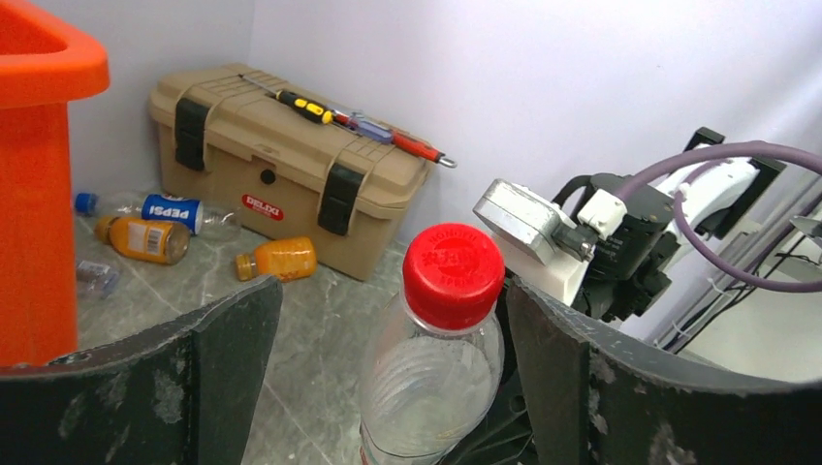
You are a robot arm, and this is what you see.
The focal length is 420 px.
Is the bin at (52, 58) located on the left relative to the gripper in this image?
Yes.
What's the camera's distance to the bin at (52, 58)? (in cm) Leave out the unit.
20.8
